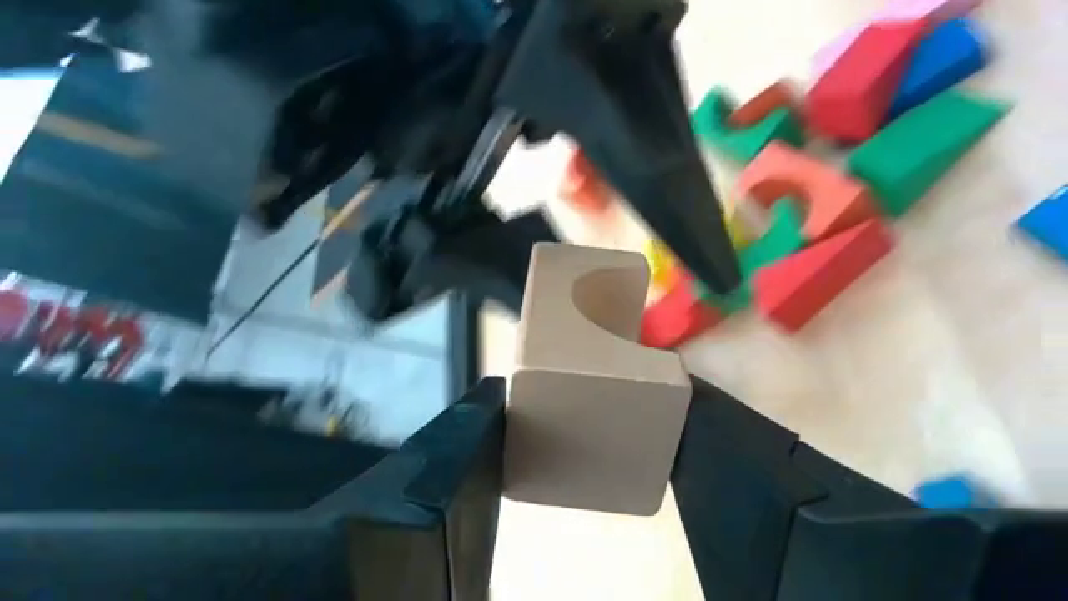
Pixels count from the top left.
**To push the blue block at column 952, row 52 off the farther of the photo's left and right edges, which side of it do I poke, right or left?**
Right.

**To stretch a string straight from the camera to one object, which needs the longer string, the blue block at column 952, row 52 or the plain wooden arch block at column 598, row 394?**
The blue block.

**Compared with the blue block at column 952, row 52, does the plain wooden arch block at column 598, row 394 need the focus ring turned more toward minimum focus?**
Yes.

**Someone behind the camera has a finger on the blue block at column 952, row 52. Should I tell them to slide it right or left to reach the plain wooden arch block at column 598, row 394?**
Left.

